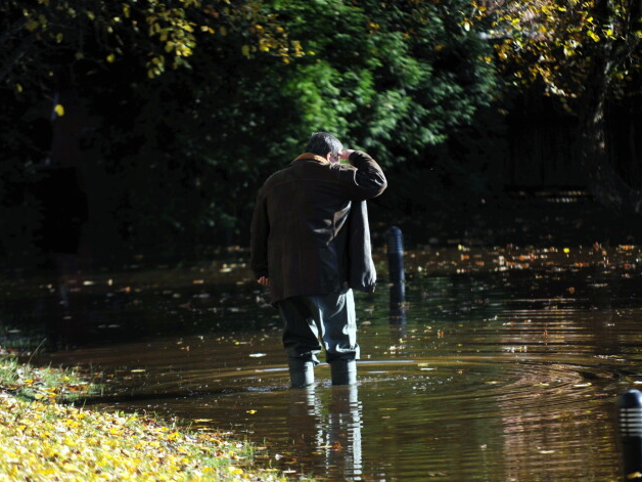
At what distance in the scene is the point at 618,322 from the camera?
24229 mm

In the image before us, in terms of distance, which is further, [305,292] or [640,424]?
[305,292]

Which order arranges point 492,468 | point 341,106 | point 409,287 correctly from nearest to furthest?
point 492,468 < point 409,287 < point 341,106

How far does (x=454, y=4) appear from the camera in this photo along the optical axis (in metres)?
47.9

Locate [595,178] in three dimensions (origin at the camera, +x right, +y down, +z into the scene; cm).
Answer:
(558, -127, 5244)

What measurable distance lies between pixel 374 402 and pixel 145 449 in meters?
3.56

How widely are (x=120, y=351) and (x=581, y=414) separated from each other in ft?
30.7

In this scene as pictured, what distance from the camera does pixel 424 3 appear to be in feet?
152

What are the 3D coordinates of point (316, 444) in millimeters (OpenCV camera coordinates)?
(-27, 1187, 15041)

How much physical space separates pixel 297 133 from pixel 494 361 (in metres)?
23.2

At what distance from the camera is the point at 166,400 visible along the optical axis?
18730 mm

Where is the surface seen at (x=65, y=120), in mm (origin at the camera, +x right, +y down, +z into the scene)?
(-5322, -2517, 53801)

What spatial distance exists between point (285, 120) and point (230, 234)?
36.2 feet

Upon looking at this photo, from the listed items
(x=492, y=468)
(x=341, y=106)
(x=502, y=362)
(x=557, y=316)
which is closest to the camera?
(x=492, y=468)

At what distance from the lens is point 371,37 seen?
44291 mm

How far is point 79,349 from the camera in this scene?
2525 cm

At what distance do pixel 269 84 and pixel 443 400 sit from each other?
87.3 feet

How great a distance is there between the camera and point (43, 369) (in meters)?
21.6

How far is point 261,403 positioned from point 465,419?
2373 millimetres

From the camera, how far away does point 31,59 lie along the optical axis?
34500 millimetres

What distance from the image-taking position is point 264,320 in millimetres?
27914

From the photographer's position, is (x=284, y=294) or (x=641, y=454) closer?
(x=641, y=454)

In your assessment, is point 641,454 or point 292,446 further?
point 292,446
